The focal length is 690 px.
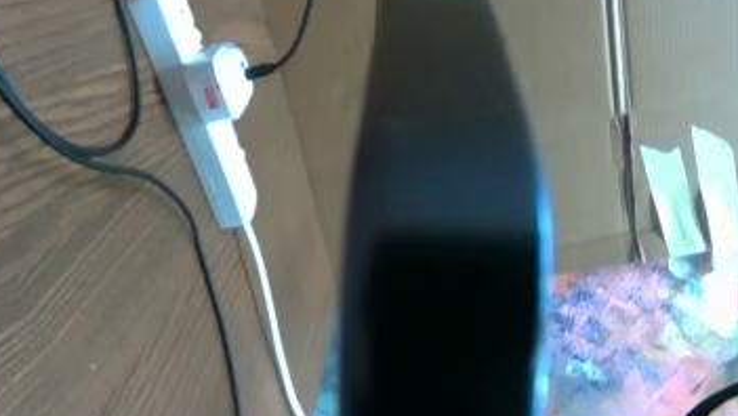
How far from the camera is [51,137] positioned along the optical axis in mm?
364

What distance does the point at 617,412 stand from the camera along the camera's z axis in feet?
3.618

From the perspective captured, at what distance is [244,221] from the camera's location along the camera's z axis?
59.3cm

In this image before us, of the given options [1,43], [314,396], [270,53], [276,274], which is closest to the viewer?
[1,43]

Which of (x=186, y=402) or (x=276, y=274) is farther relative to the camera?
(x=276, y=274)

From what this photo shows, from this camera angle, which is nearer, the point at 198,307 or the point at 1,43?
the point at 1,43

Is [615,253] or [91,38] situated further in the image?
[615,253]

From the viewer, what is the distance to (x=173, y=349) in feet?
1.520

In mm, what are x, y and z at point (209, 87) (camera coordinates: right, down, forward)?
(-119, -90, 519)

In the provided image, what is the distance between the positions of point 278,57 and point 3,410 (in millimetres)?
694

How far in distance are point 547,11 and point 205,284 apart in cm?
59.8

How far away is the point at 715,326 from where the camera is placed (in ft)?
3.405

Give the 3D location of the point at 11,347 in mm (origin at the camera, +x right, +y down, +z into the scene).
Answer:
(-162, 64, 307)

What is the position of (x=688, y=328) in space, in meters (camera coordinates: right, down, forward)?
(0.496, 0.188, 1.041)

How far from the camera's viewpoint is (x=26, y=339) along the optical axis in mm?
318

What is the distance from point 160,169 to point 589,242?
69.3cm

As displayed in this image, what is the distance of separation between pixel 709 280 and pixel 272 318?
0.692 meters

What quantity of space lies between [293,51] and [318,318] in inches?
13.63

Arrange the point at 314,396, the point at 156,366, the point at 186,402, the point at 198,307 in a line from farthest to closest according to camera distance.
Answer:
the point at 314,396 → the point at 198,307 → the point at 186,402 → the point at 156,366

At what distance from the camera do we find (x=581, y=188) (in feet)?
3.181

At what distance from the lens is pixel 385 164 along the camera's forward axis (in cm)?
5.0

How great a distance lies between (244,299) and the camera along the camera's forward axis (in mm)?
623

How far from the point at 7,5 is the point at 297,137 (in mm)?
605
